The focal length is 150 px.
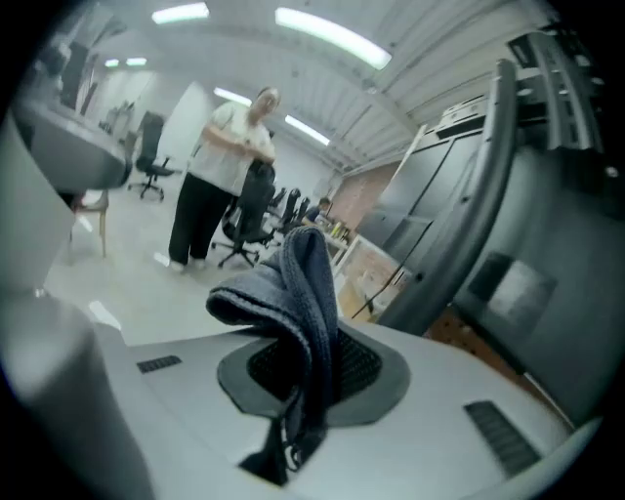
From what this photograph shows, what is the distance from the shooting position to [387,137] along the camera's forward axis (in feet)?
7.57

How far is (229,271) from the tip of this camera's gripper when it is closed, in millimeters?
1660

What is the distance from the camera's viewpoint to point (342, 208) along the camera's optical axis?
3.87m

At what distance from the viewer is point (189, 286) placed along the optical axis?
3.288ft

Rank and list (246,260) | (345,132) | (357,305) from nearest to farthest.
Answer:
(357,305)
(246,260)
(345,132)

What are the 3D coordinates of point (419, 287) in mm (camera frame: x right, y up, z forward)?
(105, -42, 129)

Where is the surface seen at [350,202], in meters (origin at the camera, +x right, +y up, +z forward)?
(0.851, 1.082, 3.529)

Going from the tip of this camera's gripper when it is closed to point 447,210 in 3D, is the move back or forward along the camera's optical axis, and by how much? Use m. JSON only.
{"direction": "forward", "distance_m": 0.110}

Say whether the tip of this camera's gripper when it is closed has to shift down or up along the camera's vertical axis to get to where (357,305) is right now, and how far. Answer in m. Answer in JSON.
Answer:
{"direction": "down", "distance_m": 0.248}

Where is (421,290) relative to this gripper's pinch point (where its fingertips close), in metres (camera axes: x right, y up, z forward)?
(0.113, 0.009, 0.020)

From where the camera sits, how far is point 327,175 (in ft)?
15.67

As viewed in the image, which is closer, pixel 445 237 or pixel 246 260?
pixel 445 237

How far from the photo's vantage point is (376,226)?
1.463ft

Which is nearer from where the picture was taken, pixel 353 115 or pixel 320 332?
pixel 320 332

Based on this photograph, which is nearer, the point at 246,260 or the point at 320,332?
the point at 320,332

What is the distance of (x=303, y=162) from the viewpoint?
4582 mm

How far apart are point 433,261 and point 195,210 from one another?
1.26 meters

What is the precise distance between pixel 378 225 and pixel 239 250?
161.2 centimetres

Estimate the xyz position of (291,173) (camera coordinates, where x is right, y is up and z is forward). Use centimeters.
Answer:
(-82.1, 247.2, 467.1)

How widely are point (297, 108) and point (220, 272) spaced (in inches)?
150.23

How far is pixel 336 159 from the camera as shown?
4.39 meters

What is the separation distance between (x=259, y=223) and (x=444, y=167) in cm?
141.6

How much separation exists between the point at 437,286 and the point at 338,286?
3.046 feet

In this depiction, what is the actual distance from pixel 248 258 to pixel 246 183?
36.07 inches

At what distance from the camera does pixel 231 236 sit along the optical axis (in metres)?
1.41

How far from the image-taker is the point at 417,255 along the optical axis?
0.25 meters

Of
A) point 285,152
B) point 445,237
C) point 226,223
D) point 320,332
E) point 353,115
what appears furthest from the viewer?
point 285,152
